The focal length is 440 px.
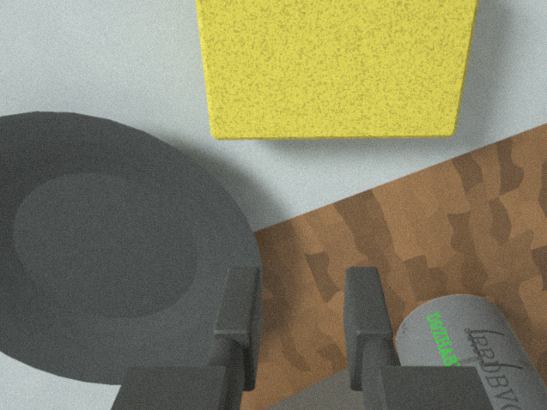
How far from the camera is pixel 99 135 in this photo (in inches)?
8.29

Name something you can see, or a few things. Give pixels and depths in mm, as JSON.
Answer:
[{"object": "plate", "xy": [86, 244], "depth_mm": 260}, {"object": "sponge", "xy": [335, 67], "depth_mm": 179}, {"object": "can", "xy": [477, 344], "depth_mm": 234}]

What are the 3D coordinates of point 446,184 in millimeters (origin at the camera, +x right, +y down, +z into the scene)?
(96, -11, 236)

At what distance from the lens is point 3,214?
24.9 cm

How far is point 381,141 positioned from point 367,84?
51 millimetres

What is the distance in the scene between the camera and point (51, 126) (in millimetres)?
207

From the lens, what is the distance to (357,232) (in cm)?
25.4

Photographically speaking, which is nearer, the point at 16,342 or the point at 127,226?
the point at 127,226

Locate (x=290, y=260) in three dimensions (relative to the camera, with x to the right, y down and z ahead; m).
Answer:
(0.011, 0.034, 0.265)

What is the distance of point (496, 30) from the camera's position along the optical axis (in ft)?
0.644

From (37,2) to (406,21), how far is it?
15.9cm

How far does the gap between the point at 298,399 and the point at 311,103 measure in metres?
0.227

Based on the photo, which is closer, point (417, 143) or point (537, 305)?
point (417, 143)

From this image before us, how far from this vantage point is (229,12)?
0.171 m

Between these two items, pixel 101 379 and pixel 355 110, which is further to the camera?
pixel 101 379

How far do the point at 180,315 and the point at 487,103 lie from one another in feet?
0.706

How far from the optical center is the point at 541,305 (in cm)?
27.7

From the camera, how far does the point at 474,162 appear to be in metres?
0.229
